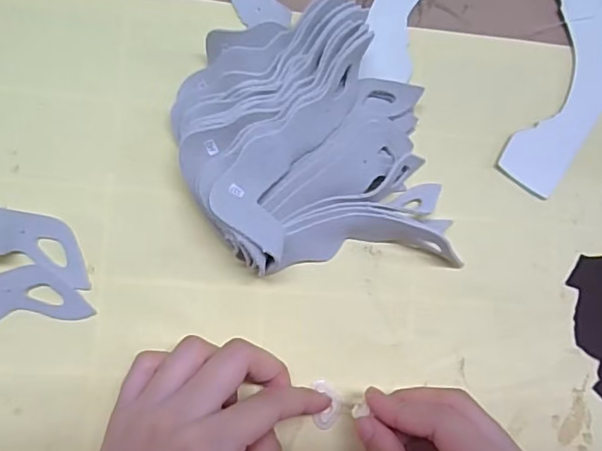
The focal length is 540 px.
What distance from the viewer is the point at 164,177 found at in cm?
28.9

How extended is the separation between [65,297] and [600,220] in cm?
30.2

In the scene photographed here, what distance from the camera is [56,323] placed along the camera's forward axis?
0.270m

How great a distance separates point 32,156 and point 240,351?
150mm

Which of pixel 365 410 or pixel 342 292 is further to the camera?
pixel 342 292

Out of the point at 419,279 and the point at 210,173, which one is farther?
the point at 419,279

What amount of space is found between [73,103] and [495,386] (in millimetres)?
277

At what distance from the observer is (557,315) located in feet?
1.018

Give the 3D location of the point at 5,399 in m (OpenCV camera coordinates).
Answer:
(-0.147, 0.087, 0.261)

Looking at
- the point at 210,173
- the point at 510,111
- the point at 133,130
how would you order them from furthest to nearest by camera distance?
the point at 510,111, the point at 133,130, the point at 210,173

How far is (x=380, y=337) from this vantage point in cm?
29.4

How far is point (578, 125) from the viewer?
32.9cm

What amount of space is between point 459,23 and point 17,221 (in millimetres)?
270

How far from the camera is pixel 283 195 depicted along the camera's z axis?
0.900ft

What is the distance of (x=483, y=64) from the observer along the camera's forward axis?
327 mm

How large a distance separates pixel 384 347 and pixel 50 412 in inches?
6.94

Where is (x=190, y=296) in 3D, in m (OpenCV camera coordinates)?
(-0.058, 0.038, 0.280)

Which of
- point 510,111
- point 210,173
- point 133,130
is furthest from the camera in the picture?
point 510,111

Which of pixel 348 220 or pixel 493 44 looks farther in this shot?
pixel 493 44

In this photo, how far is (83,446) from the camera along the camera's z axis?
263mm

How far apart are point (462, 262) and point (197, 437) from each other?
0.562 ft

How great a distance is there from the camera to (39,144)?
28.6 centimetres

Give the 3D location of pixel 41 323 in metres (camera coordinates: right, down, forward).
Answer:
(-0.132, 0.051, 0.269)
